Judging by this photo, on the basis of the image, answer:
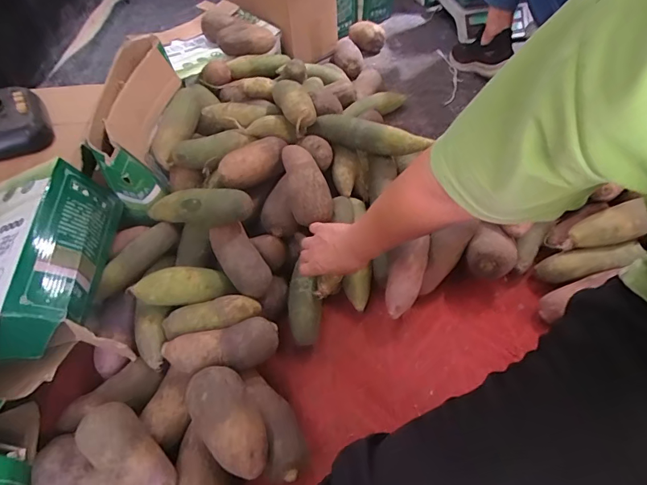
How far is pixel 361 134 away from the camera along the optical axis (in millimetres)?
741

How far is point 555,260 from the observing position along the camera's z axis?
28.31 inches

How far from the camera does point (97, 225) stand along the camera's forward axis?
66.4cm

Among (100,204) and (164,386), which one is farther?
(100,204)

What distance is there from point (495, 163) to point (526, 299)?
0.519 m

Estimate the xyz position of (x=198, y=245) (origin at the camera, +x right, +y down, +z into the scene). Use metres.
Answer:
(-0.223, 0.005, 0.729)

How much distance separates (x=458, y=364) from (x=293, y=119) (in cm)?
50.4

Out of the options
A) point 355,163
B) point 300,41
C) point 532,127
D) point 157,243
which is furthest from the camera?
point 300,41

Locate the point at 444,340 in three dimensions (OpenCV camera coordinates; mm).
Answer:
(198, 161, 681)

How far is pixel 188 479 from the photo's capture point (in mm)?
502

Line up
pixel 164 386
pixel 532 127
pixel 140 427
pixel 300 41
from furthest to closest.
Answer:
pixel 300 41
pixel 164 386
pixel 140 427
pixel 532 127

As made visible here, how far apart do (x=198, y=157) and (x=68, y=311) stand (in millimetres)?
333

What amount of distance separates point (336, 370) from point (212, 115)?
1.721ft

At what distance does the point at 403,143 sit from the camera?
2.434 feet

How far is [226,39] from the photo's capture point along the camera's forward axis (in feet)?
3.434

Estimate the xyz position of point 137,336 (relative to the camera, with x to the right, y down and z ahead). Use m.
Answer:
(-0.284, 0.143, 0.618)

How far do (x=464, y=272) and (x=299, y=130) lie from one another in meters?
0.390

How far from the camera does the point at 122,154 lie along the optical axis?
0.685 meters

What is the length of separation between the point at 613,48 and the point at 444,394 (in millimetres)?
539

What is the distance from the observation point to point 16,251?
56.9 centimetres

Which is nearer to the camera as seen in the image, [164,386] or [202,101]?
[164,386]

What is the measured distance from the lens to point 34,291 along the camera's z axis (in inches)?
21.23

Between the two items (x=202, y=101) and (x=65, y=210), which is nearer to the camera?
(x=65, y=210)
